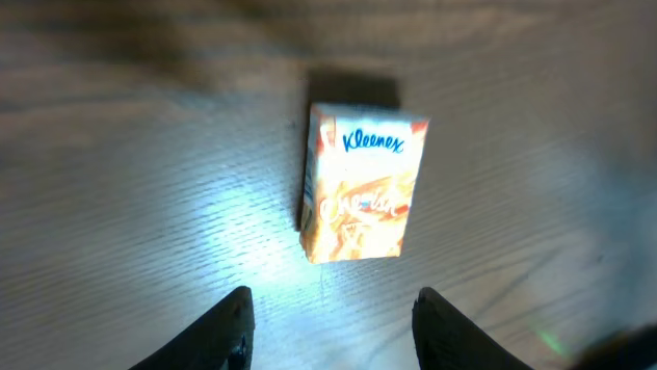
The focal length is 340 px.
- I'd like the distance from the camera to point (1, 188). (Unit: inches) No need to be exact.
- Roughly 5 in from the viewpoint.
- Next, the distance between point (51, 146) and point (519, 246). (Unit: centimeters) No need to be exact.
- Around 29 cm.
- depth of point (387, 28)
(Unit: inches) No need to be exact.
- Looks like 6 in.
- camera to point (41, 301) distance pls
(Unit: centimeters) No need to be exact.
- I'd say 16 cm.
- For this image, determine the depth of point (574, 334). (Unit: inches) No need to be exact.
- It's 13 in away.
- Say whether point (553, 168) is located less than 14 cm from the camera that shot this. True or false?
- false
